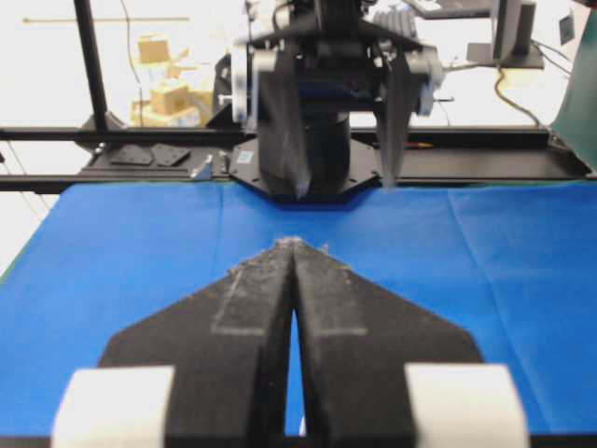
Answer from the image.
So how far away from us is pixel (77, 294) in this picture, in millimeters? about 601mm
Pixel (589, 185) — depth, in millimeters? about 808mm
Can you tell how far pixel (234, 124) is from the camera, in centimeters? about 94.8cm
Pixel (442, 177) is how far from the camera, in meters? about 0.824m
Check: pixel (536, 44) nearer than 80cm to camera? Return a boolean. false
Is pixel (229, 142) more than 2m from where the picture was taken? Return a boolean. false
